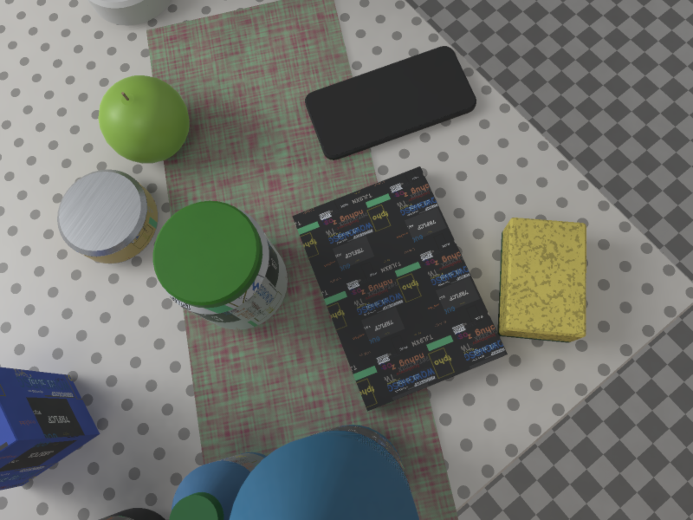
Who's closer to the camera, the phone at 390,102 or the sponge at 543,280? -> sponge
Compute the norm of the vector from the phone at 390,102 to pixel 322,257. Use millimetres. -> 171
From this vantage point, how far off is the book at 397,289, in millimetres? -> 505
